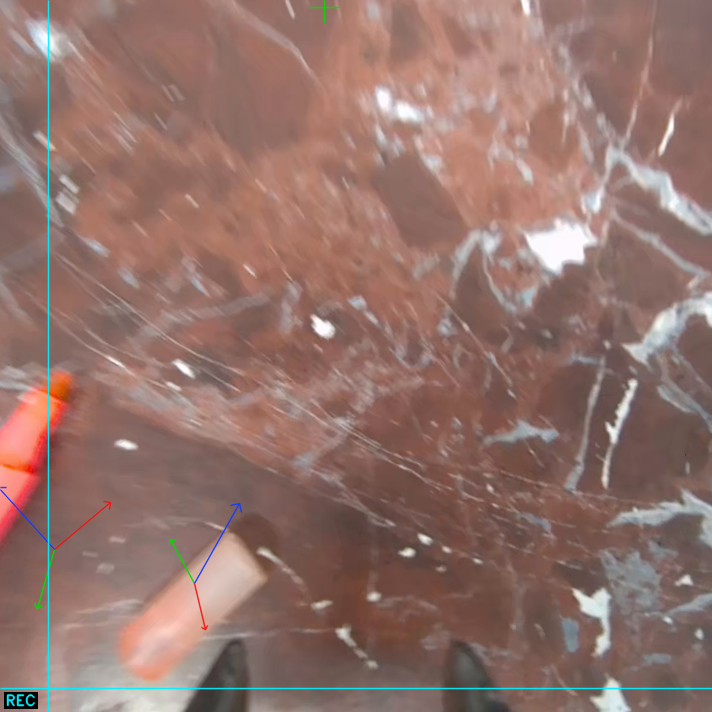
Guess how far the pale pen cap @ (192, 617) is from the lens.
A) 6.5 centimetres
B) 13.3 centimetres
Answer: B) 13.3 centimetres
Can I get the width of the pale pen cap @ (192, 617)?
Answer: 1.6 centimetres.
